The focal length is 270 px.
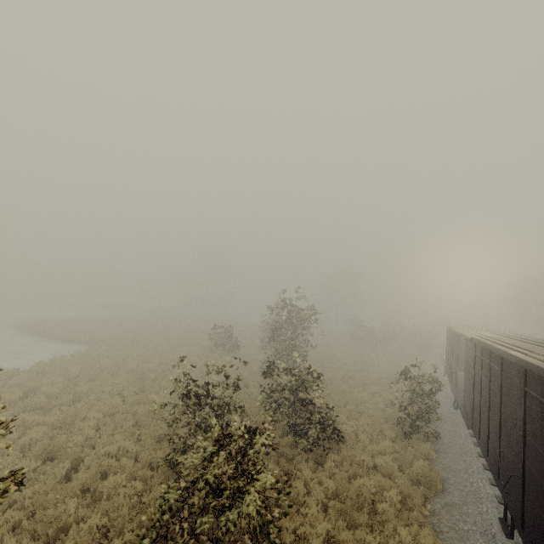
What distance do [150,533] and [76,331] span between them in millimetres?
29573

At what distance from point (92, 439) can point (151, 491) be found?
13.5ft

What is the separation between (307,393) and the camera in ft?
36.6

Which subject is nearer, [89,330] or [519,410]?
[519,410]

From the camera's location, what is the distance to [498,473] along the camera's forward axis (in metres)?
7.21

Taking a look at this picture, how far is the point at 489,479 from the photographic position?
31.2ft

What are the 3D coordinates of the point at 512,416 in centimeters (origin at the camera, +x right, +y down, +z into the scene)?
(575, 344, 649)

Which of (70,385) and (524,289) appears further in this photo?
(524,289)

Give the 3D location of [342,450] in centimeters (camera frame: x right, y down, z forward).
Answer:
(277, 696, 1062)

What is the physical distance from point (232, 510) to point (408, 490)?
6.53m

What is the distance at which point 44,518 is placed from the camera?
6.29 meters

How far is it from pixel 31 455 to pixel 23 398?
21.8 ft

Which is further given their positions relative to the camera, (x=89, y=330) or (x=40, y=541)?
(x=89, y=330)

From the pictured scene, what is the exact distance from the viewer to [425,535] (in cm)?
691

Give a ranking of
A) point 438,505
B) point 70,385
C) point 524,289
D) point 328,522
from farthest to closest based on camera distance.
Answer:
point 524,289, point 70,385, point 438,505, point 328,522

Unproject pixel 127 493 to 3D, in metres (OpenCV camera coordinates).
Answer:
(-4.08, 6.23, 7.65)

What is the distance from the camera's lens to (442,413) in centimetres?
1602

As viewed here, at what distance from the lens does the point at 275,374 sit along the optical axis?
11.6 m

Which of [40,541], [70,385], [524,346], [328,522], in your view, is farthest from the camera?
[70,385]
